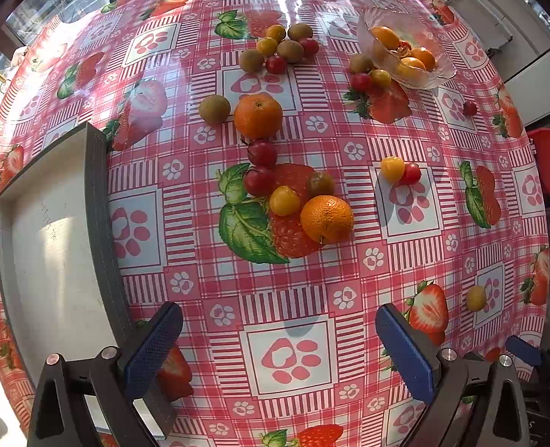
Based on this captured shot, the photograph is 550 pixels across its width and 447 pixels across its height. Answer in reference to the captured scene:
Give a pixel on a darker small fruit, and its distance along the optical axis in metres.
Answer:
[320, 183], 0.167 metres

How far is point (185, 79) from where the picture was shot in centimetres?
19.4

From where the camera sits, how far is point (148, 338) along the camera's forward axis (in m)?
0.072

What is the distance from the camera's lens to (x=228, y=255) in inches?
6.90

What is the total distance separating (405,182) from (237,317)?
0.606 feet

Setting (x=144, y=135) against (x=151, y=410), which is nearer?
(x=151, y=410)

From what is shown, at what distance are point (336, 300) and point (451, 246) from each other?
0.449 feet

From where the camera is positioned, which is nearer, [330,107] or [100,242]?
[100,242]

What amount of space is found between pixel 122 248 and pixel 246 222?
0.113m

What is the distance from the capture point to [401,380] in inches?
6.59

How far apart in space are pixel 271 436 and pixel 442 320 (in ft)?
0.679

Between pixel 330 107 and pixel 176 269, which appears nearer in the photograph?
pixel 176 269

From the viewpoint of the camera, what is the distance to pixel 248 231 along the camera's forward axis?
0.178 m

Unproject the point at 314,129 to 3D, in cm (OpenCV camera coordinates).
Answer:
(3.5, -8.4, 19.2)

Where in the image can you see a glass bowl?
[441, 73]

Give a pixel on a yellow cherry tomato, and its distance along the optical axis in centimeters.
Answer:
(284, 201), 16.6 centimeters

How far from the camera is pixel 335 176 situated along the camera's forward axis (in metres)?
0.187

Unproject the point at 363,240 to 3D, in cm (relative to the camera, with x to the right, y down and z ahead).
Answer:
(7.3, 1.4, 18.2)

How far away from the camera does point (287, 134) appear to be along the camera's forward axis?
191mm

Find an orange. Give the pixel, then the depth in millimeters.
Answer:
[326,219], 148 millimeters

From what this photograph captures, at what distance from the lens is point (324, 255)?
0.179 meters

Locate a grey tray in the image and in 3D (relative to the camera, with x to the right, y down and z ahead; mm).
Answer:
(94, 190), at (-150, -30, 150)
